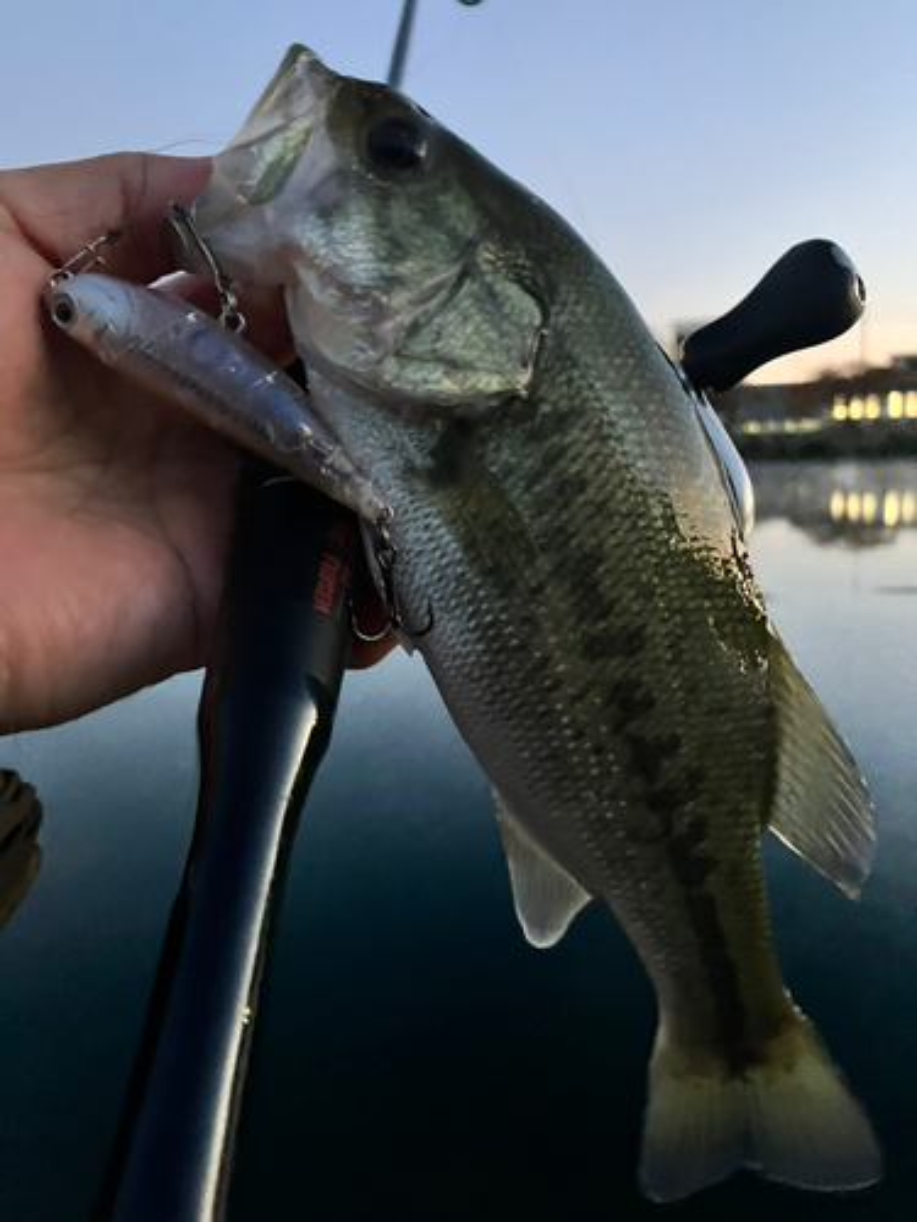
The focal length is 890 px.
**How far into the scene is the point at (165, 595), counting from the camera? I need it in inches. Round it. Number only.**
10

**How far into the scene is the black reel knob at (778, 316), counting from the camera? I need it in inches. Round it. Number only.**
8

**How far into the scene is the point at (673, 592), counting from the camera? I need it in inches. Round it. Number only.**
8

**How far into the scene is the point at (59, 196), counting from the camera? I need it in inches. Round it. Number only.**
9

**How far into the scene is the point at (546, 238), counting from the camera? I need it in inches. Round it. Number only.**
8

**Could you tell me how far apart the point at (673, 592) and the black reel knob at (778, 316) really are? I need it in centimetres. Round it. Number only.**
7

